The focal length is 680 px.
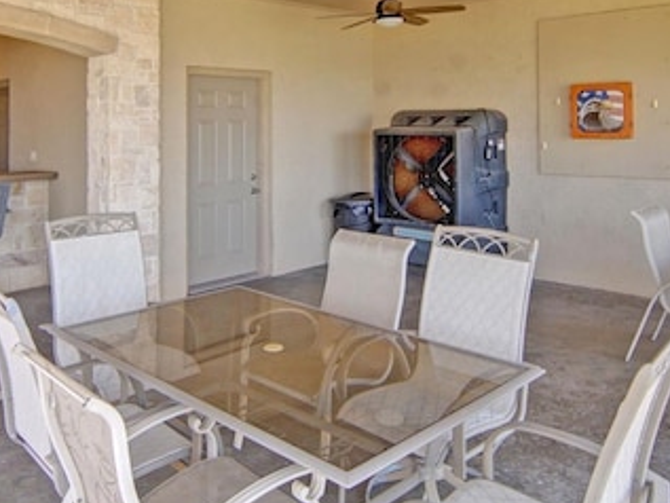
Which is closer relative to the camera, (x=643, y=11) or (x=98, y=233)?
(x=98, y=233)

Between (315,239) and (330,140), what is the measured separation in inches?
40.9

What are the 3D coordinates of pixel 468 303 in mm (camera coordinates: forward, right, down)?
(2774, 537, 202)

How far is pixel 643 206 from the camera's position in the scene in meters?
5.68

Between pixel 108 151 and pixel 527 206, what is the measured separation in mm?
3756

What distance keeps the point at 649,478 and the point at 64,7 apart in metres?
4.57

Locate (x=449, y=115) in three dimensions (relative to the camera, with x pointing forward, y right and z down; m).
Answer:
(6.17, 1.05, -1.27)

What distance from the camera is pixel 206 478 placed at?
207 centimetres

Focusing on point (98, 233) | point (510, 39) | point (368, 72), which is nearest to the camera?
point (98, 233)

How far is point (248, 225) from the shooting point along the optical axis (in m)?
6.48

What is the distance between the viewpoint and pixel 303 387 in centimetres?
232

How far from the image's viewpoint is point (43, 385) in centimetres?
163

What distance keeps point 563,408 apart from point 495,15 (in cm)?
400

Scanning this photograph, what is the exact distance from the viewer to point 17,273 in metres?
5.78

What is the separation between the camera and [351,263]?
3157 millimetres

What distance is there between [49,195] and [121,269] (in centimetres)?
318

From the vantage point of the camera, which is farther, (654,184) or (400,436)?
(654,184)

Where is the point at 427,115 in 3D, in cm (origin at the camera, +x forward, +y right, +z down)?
(632, 88, -130)

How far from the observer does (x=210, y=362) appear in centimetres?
251

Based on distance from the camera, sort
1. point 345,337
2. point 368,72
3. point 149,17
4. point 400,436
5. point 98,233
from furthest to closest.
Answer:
point 368,72 > point 149,17 > point 98,233 > point 345,337 > point 400,436

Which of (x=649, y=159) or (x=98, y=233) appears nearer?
(x=98, y=233)

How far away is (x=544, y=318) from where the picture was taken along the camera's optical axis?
5.22 meters

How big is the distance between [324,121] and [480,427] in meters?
4.81
